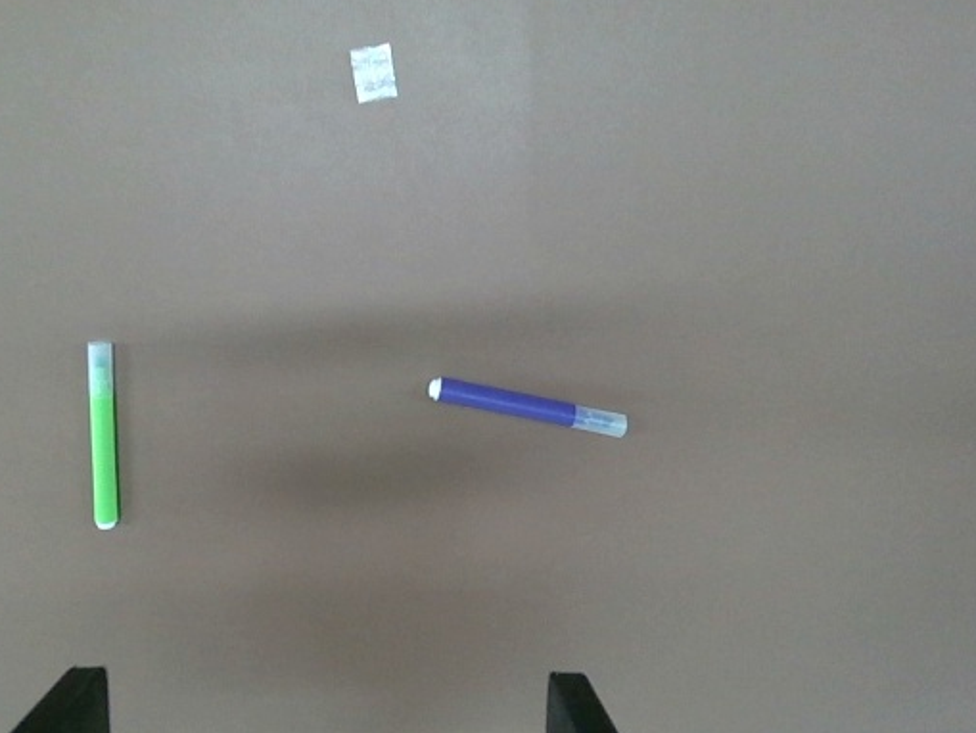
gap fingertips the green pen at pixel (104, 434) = 38.2 centimetres.
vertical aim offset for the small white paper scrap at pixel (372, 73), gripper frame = Up: 23.4 centimetres.
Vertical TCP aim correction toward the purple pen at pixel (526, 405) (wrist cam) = Up.
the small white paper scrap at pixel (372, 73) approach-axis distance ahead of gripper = 29.5 centimetres.
